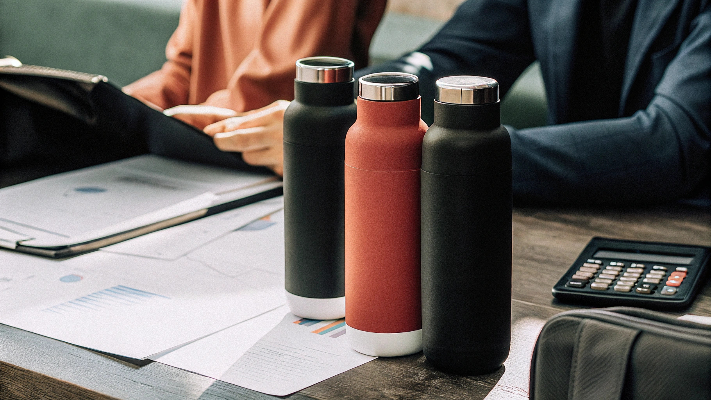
Prompt: How broad is the matte black bottle at pixel column 466, row 229? Use cm. Roughly is fine. Say it as you would aloud.
Response: seven centimetres

Prompt: Please estimate the real-world length of the calculator keypad, taking its longest visible dimension. Use cm. Roughly is fine. Say it as you would aloud.
Response: eleven centimetres

Prompt: Is the width of the red insulated bottle at pixel column 383, row 217 above 8 centimetres? Reply YES or NO.
Response: NO

Prompt: Which of the calculator keypad and the stainless steel lid at pixel column 467, row 90 is at the greater distance from the camera?
Response: the calculator keypad

Prompt: Calculate the distance from the white paper document at pixel column 271, row 353 to the red insulated bottle at pixel column 383, row 217. Use cm. Roughly is fine. Say it as you would aloud.
Response: sixteen centimetres

Prompt: Measure the red insulated bottle at pixel column 383, row 217 for me, longest side. Use cm. Roughly is fine. Say it as you would aloud.
Response: twenty-four centimetres

Prompt: Using depth, how far is the calculator keypad at pixel column 628, row 277 from the stainless steel lid at pixel column 467, row 90? Use cm. Roughly is fine. Say it as you would aloud.
Response: thirty-two centimetres

